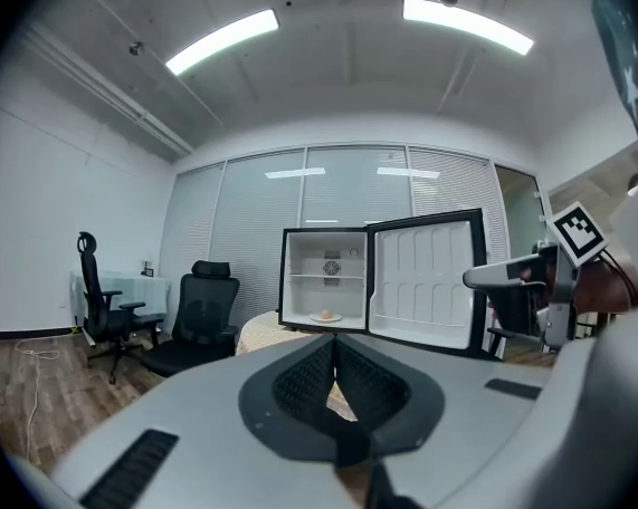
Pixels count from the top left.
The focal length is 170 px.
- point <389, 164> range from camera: 60.0 inches.
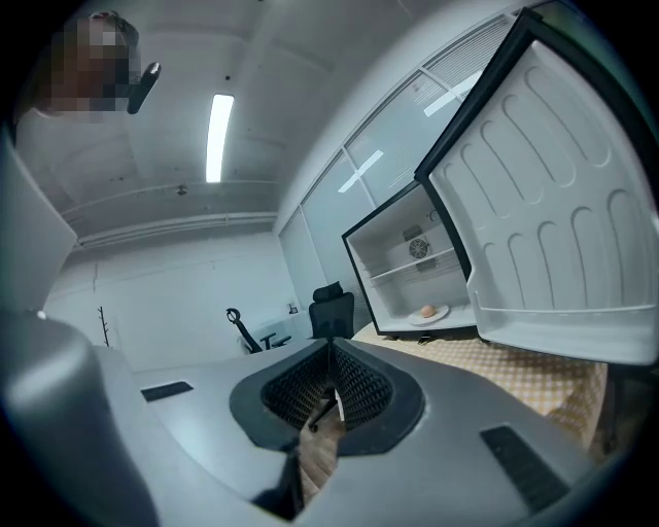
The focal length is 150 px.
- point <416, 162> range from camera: 38.7 inches.
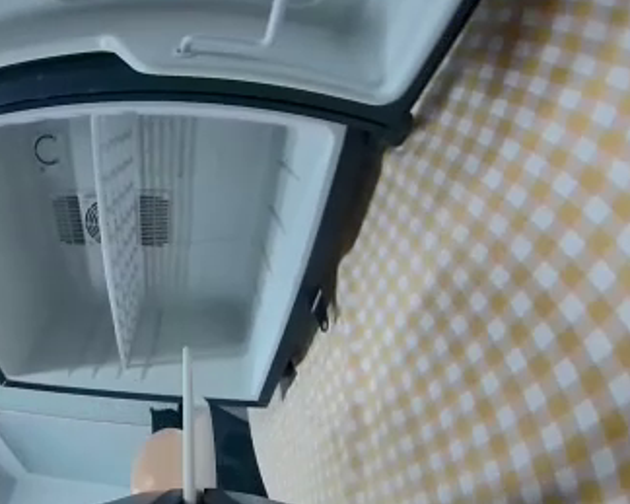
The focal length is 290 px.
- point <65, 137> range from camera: 13.4 inches.
